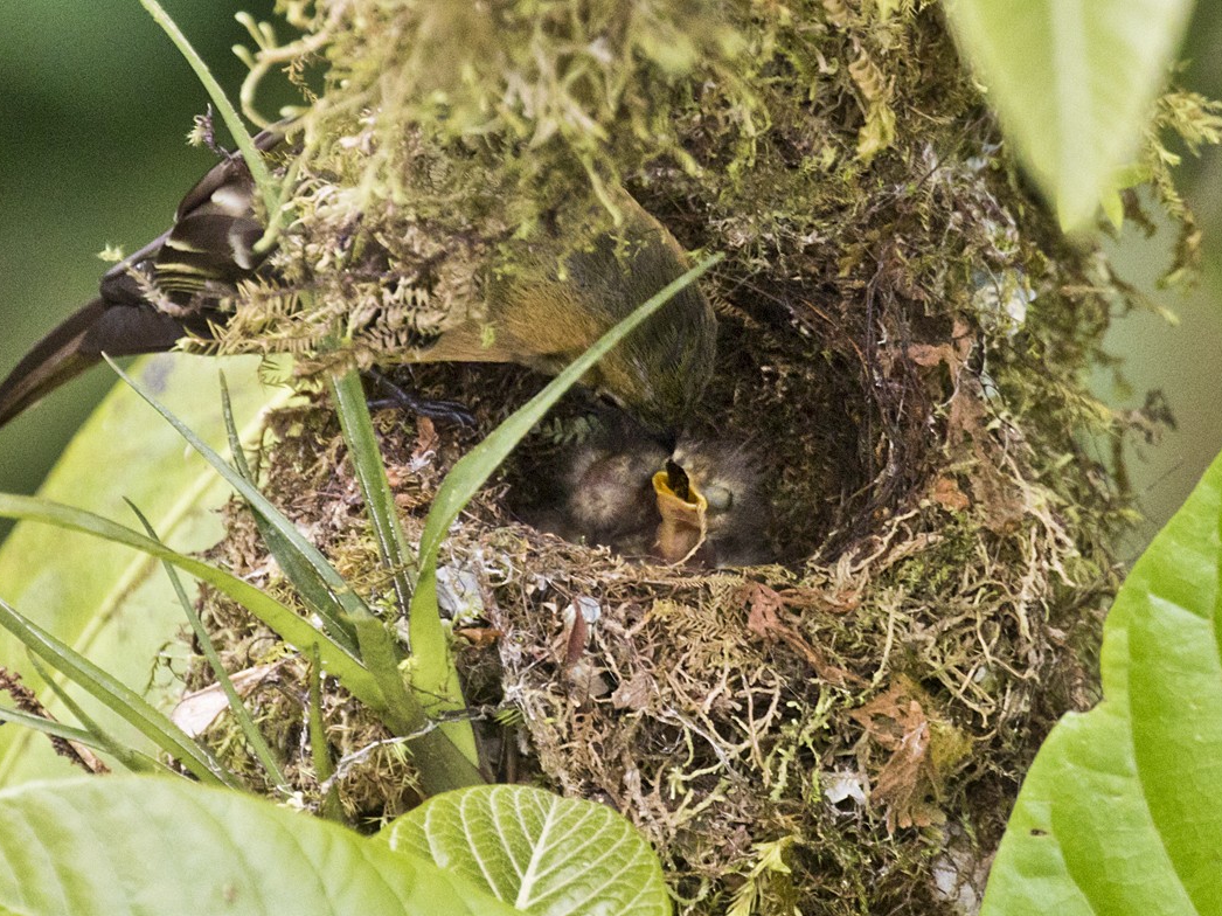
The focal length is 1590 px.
Of the point at (137, 40) and the point at (965, 244), nearest the camera position is the point at (965, 244).
distance from the point at (1028, 443) to the olive-green bird near (501, 332) is roughly 0.08 metres
In this photo, of the olive-green bird near (501, 332) and the point at (667, 12), the one closer to the camera is the point at (667, 12).
From the lens, the point at (1028, 443) is about 0.23 metres away.
